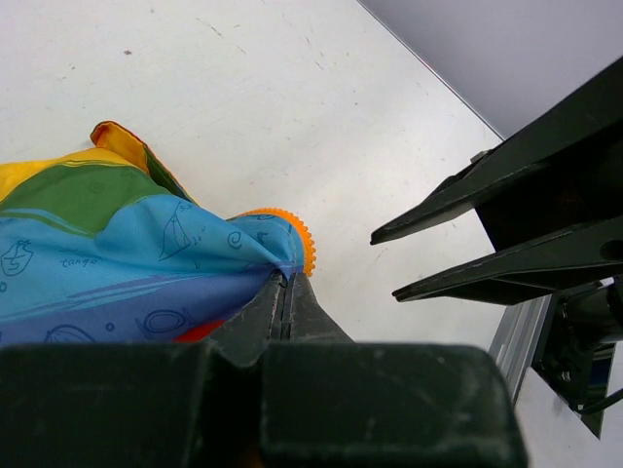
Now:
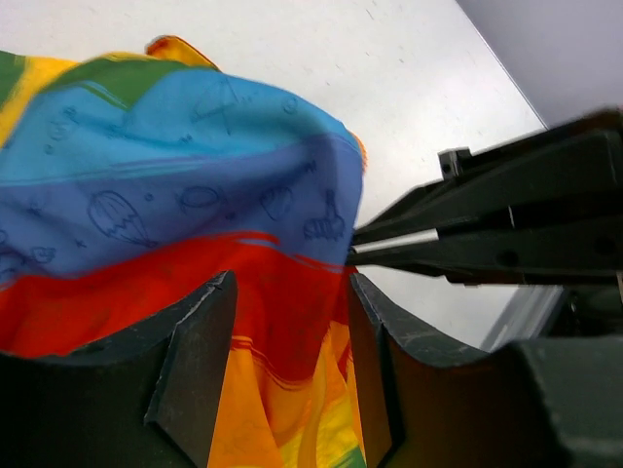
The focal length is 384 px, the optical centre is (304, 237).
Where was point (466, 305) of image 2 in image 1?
[459, 332]
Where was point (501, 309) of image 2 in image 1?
[495, 330]
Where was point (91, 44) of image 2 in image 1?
[52, 141]
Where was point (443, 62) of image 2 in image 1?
[396, 98]
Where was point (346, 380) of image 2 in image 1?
hidden
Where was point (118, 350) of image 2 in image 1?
on the gripper
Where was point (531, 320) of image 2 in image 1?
[526, 335]
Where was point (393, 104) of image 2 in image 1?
[355, 147]
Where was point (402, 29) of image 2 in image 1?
[352, 74]
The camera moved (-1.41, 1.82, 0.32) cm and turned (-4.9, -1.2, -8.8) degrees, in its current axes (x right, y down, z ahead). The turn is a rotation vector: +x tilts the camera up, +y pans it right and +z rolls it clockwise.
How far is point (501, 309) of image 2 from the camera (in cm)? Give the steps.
Same point in image 1: (495, 330)
Lens distortion: small
Without the rotation = (495, 330) rotated by (4.9, 1.2, 8.8) degrees = (487, 325)
Parallax in y = 325 - 309 = 16 px
Pixels from centre = 325 - 237 = 88 px
Depth = (focal length * move down - pixels from centre * move ahead) / parallax = (384 * 1.82 - 88 * 0.32) / 16 = (698.88 - 28.16) / 16 = 670.72 / 16 = 41.9 cm
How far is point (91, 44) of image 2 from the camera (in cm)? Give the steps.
Same point in image 1: (52, 141)
Lens distortion: small
Without the rotation = (52, 141) rotated by (4.9, 1.2, 8.8) degrees = (76, 69)
Parallax in y = 69 - 44 = 25 px
Pixels from centre = 69 - 237 = -168 px
Depth = (focal length * move down - pixels from centre * move ahead) / parallax = (384 * 1.82 - (-168) * 0.32) / 25 = (698.88 - (-53.76)) / 25 = 752.64 / 25 = 30.1 cm
